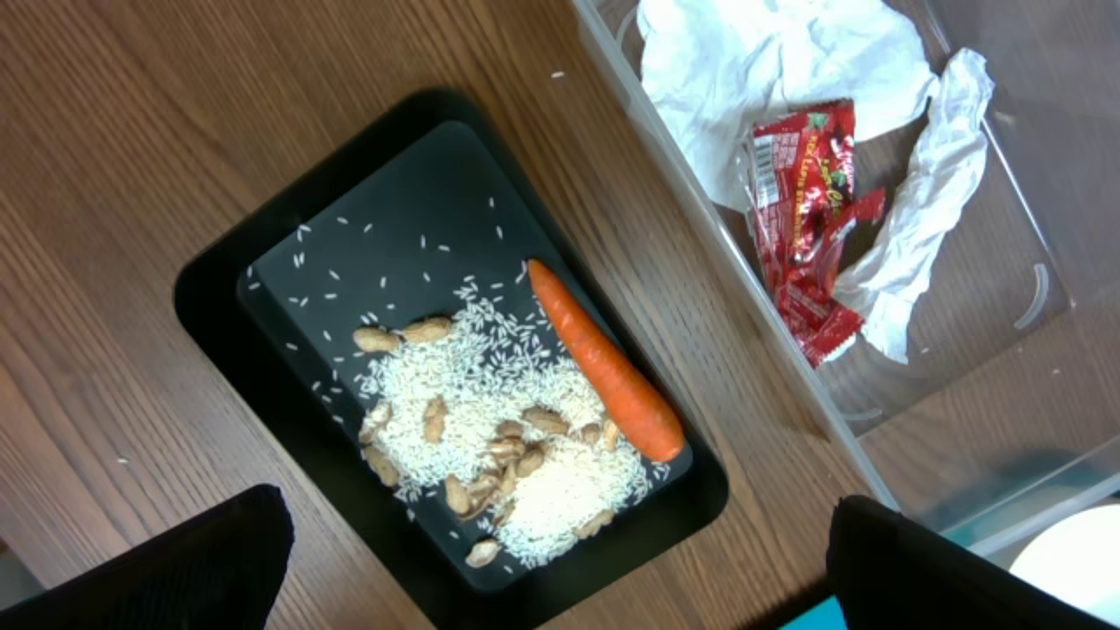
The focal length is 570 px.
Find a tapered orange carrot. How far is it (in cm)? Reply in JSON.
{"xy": [602, 364], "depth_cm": 31.5}
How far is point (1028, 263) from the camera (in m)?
0.326
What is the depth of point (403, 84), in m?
0.301
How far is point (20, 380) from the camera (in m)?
0.333
